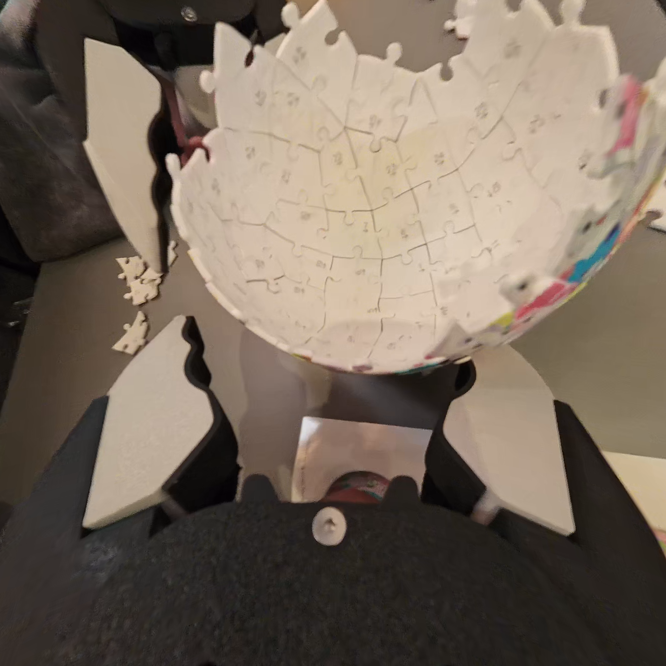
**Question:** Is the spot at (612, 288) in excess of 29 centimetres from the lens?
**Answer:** no

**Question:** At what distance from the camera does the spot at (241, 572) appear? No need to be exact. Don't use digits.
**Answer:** four centimetres

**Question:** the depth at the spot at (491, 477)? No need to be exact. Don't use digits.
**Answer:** six centimetres

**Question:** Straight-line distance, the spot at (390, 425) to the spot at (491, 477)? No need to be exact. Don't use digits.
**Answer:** eight centimetres

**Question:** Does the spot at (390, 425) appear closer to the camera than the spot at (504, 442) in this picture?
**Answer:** no

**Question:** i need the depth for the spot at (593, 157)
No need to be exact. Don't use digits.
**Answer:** eight centimetres

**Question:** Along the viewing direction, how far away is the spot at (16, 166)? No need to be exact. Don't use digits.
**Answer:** twenty-seven centimetres

